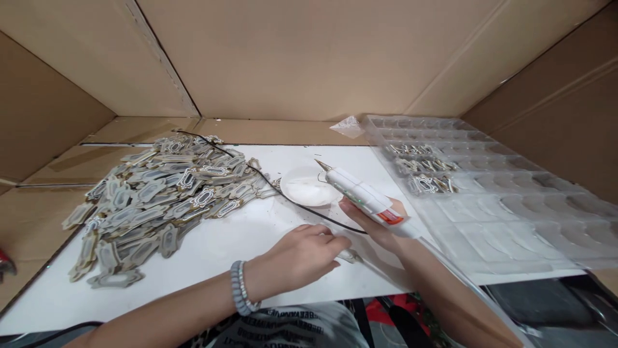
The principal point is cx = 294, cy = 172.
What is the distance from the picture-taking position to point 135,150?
0.384m

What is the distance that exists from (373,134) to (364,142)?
0.044 m

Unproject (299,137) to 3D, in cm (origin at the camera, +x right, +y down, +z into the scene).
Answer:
(1.4, -14.6, 47.1)

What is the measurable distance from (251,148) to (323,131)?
0.244 meters

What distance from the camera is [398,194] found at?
0.344 meters

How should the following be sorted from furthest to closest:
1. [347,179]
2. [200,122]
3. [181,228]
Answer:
[200,122] → [181,228] → [347,179]

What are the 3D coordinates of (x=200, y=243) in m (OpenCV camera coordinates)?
(-0.151, 0.151, 0.242)

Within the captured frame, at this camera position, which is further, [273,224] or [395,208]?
[273,224]

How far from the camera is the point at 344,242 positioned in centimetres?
20.7

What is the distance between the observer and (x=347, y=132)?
0.502m

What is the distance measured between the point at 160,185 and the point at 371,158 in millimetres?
473

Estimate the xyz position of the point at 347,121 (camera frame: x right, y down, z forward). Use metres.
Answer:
(0.177, -0.226, 0.510)

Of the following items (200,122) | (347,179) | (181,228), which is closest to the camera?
(347,179)

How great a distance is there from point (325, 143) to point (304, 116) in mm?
177

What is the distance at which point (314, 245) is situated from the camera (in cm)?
19.1

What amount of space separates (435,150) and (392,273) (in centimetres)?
41.6

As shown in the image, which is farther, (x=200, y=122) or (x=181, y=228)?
(x=200, y=122)

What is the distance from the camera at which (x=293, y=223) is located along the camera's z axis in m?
0.278

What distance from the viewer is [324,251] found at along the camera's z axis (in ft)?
0.609

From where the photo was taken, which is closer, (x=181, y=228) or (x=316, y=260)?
(x=316, y=260)

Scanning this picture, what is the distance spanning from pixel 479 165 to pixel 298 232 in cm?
56.2

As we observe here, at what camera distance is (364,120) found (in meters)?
0.523

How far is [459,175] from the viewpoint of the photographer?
1.232ft
